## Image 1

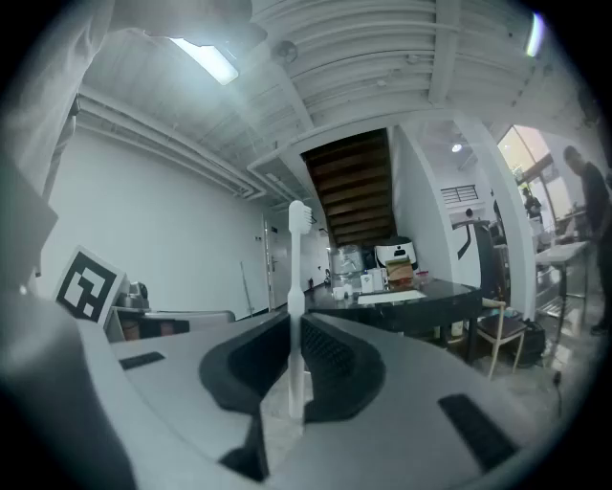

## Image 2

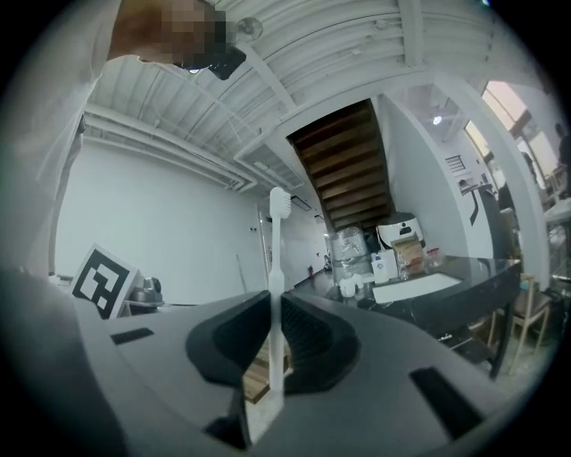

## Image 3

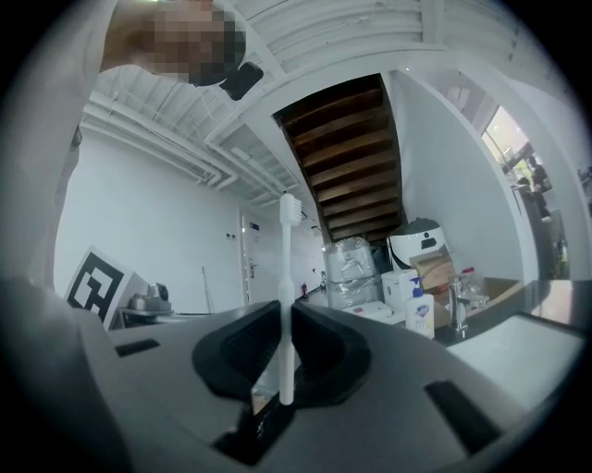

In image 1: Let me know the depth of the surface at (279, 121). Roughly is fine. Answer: 1.5 m.
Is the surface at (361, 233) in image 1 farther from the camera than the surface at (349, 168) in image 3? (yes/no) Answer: Yes.
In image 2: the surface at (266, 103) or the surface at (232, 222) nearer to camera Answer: The surface at (266, 103).
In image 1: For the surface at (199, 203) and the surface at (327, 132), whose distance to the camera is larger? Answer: The surface at (199, 203).
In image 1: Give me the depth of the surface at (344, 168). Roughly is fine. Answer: 2.1 m.
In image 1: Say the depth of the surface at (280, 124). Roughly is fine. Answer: 1.5 m.
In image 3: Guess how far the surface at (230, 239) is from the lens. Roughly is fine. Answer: 2.1 m.
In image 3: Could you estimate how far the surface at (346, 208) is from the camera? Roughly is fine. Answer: 2.0 m.
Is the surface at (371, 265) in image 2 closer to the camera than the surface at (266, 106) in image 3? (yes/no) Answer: No.
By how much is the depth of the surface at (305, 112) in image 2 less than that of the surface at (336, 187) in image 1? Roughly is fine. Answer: 1.0 m.
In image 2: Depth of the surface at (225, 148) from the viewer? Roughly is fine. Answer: 1.8 m.
